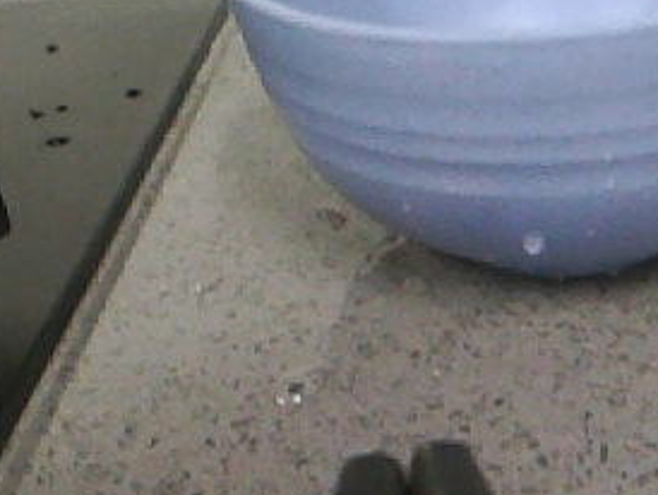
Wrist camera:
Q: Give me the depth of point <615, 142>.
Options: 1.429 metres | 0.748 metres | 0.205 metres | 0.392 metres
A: 0.205 metres
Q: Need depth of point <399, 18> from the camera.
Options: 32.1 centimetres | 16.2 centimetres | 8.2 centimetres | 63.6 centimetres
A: 32.1 centimetres
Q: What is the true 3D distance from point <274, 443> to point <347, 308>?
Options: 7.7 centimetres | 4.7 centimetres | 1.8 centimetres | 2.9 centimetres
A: 4.7 centimetres
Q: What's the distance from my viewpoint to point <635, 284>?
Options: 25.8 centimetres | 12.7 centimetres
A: 25.8 centimetres
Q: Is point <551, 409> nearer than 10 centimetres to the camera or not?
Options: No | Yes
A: No
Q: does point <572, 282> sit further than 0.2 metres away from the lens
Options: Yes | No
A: Yes
